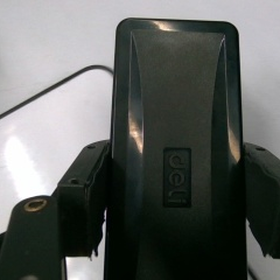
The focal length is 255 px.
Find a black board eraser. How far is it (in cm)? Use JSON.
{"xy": [174, 145], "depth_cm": 8.0}
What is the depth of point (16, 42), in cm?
21.8
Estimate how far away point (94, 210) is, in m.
0.068
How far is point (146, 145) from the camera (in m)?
0.080
